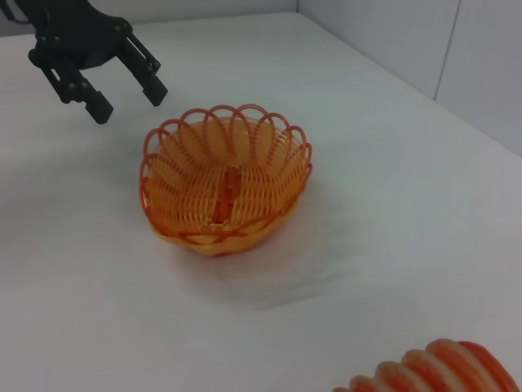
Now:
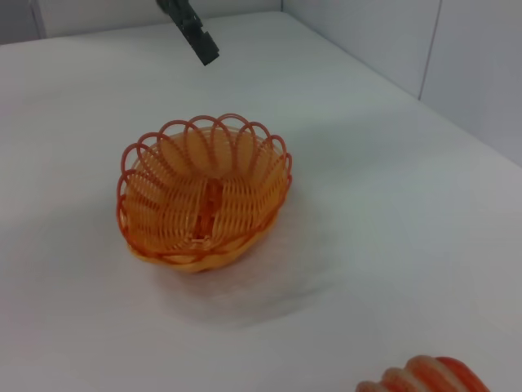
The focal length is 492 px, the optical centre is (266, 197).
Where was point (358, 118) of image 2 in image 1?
[373, 115]
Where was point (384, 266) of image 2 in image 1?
[401, 256]
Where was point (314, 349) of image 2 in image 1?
[332, 332]
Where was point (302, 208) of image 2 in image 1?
[318, 199]
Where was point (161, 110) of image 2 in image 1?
[177, 101]
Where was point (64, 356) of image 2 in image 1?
[85, 331]
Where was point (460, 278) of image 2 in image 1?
[476, 270]
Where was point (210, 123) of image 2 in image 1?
[230, 113]
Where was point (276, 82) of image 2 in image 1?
[291, 78]
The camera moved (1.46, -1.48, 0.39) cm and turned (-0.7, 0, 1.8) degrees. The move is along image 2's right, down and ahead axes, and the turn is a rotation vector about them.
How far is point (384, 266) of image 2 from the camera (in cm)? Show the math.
Same point in image 1: (401, 256)
Lens distortion: small
Without the rotation = (401, 256) rotated by (0.7, 0, -1.8) degrees = (403, 246)
Disparity in y = 246 − 266 = -20 px
Pixels from centre = 246 − 197 = 49 px
Depth = (focal length × move down − pixels from centre × move ahead) ÷ disparity = (492 × (-1.48) − 49 × 0.39) ÷ (-20) = (-728.16 − 19.11) ÷ (-20) = -747.27 ÷ (-20) = 37.4 cm
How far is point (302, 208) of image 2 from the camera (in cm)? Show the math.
Same point in image 1: (318, 199)
Lens distortion: small
Without the rotation = (318, 199) rotated by (0.7, 0, -1.8) degrees = (318, 191)
Disparity in y = 191 − 208 = -17 px
Pixels from centre = 191 − 197 = -6 px
Depth = (focal length × move down − pixels from centre × move ahead) ÷ disparity = (492 × (-1.48) − (-6) × 0.39) ÷ (-17) = (-728.16 − (-2.34)) ÷ (-17) = -725.82 ÷ (-17) = 42.7 cm
